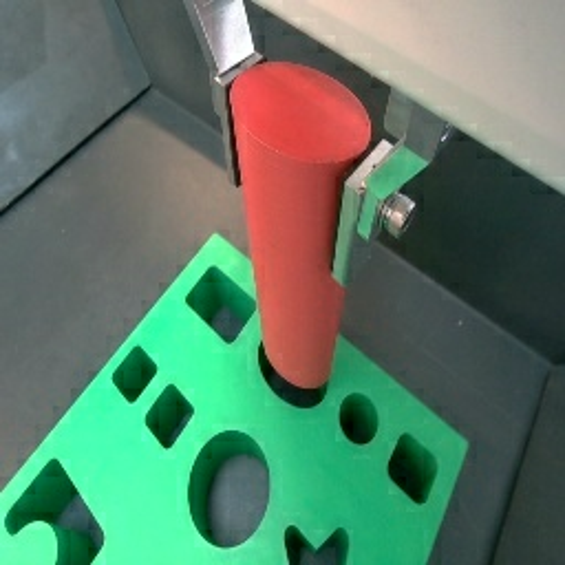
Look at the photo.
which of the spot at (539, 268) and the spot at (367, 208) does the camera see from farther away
spot at (539, 268)
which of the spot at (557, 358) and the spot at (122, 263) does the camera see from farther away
spot at (122, 263)
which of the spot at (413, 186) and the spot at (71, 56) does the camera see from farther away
spot at (71, 56)
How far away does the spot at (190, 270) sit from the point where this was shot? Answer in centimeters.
30
